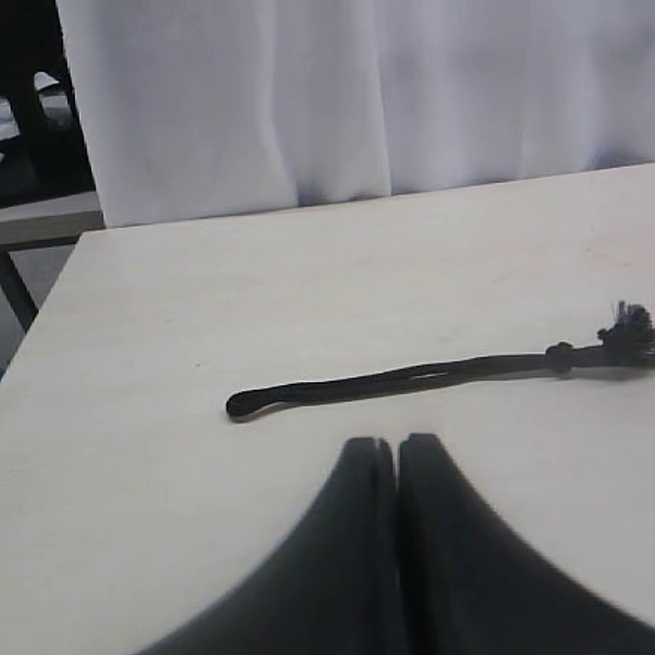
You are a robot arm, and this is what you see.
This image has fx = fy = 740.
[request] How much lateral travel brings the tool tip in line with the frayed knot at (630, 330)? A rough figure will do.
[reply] Around 15 cm to the right.
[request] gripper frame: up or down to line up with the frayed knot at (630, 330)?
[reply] Move down.
